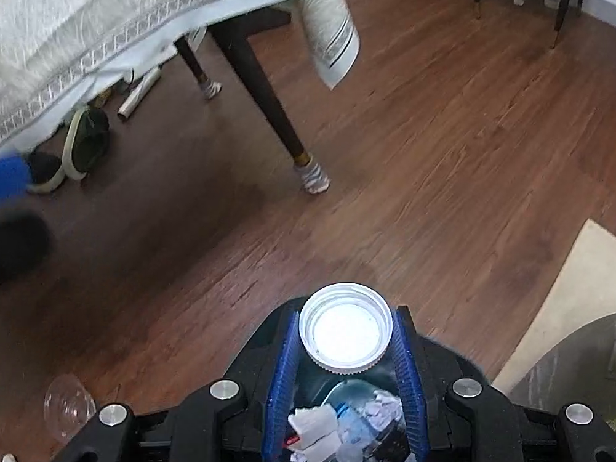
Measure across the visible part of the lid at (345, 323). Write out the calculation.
True size ≈ 3.2 cm
Endpoints: (345, 283), (345, 374)
Size in the image = 374 - 283 = 91 px
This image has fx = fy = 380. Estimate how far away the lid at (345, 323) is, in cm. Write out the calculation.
Distance = focal length * true size / size in the image = 380 * 3.2 / 91 = 13.4 cm
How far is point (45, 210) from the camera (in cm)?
88.2
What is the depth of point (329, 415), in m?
0.476
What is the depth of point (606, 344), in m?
0.394
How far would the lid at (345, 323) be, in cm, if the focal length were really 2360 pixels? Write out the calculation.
Distance = focal length * true size / size in the image = 2360 * 3.2 / 91 = 83.0 cm
